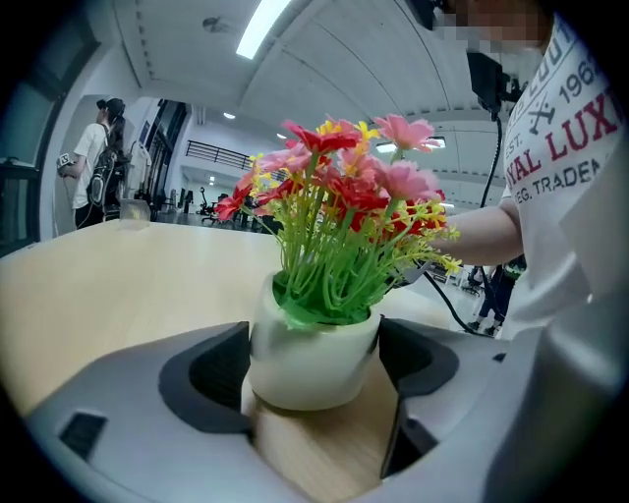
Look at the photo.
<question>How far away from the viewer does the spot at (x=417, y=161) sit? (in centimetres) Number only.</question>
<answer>279.4</answer>
